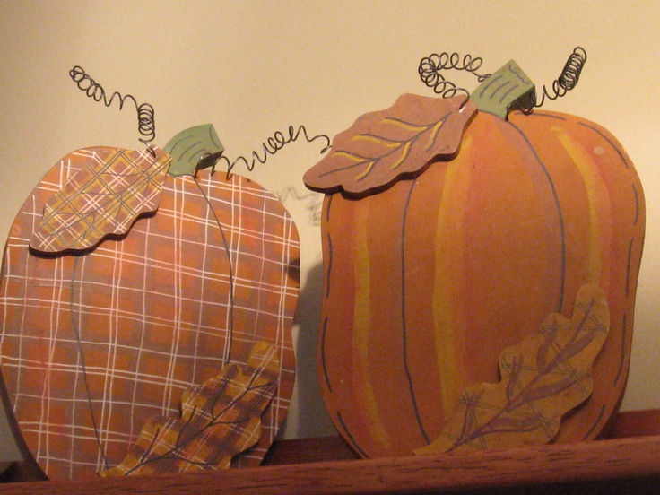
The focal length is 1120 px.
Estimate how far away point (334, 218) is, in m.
0.51
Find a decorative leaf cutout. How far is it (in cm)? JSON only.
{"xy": [533, 384], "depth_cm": 46.4}
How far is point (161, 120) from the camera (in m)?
0.65
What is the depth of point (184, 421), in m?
0.51
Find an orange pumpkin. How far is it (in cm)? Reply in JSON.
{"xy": [469, 266], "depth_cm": 48.8}
